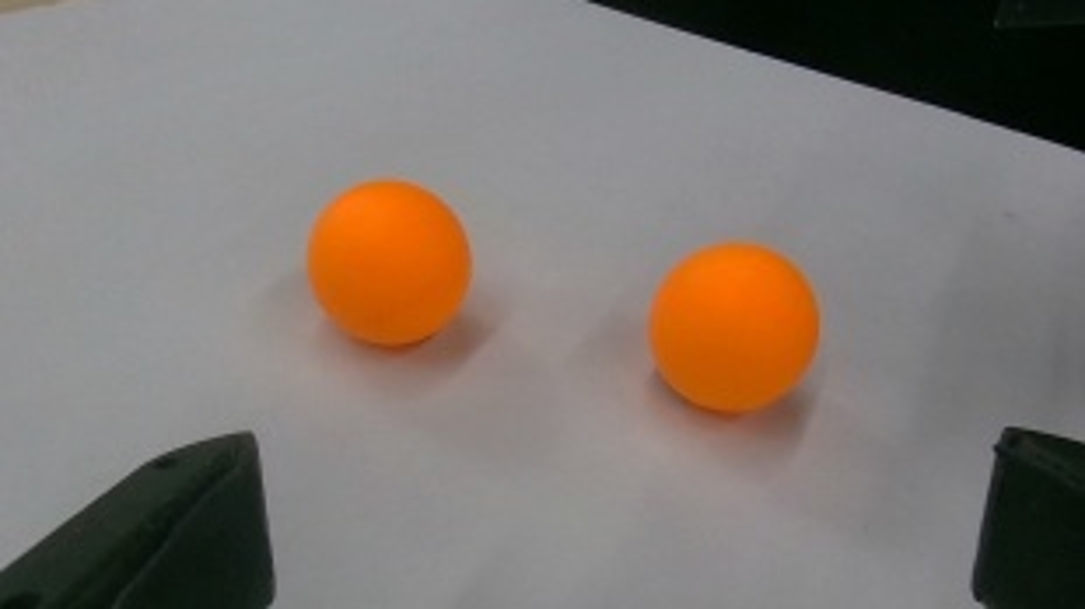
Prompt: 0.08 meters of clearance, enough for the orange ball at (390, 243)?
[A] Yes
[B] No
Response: A

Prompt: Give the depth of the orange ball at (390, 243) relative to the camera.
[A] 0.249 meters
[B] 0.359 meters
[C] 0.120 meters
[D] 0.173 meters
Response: D

